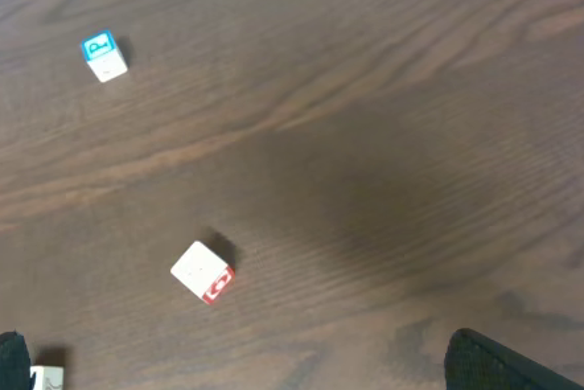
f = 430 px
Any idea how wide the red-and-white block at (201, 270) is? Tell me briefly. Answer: 39 mm wide.
